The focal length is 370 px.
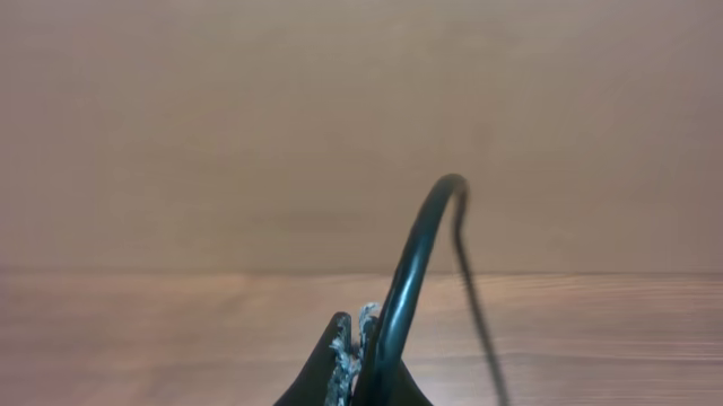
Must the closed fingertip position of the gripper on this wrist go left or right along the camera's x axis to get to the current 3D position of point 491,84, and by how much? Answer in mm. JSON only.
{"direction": "right", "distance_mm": 161}

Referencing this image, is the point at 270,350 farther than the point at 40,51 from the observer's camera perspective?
Yes

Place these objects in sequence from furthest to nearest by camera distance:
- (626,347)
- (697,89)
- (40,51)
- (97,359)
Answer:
(626,347), (97,359), (697,89), (40,51)

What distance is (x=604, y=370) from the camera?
0.561 meters

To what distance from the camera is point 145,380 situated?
516 millimetres

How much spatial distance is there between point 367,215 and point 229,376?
31.1cm

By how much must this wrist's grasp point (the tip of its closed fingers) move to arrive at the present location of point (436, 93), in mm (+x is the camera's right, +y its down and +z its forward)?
(93, -173, 365)

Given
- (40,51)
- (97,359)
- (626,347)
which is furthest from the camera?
(626,347)

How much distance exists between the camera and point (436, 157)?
52.2cm

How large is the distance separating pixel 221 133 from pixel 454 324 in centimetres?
46.5

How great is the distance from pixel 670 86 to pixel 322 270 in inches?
22.71

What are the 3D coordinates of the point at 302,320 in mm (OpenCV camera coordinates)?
(-99, 191, 600)

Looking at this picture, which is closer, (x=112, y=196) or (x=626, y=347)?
(x=112, y=196)

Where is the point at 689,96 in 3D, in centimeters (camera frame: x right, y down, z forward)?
(42.8, -14.1, 47.6)

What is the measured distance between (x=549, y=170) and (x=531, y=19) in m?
0.228

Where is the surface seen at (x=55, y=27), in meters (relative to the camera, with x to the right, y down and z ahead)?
(-0.337, -0.194, 0.400)

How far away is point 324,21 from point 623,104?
39.8 cm

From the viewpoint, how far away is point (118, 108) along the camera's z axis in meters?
0.460

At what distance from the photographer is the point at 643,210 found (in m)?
0.606

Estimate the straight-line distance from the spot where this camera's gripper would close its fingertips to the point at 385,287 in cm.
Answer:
57.7

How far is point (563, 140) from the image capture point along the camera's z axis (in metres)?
0.513

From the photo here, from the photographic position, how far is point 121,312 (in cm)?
59.3

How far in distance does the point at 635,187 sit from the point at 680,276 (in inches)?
11.33

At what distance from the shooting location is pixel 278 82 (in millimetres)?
445

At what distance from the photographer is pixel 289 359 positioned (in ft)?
1.805

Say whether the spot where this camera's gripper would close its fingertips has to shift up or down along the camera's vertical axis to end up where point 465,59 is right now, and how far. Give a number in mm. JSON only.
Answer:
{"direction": "up", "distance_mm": 206}

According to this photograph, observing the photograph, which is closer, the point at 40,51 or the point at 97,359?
the point at 40,51
